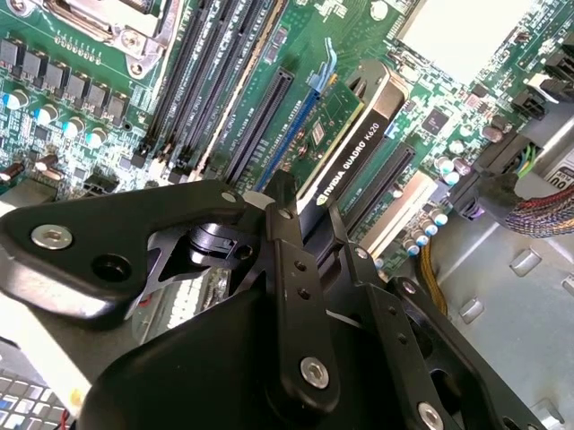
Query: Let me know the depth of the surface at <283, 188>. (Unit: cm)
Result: About 13.6 cm
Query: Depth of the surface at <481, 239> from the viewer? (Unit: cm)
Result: About 20.7 cm
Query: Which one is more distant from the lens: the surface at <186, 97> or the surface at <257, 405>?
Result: The surface at <186, 97>
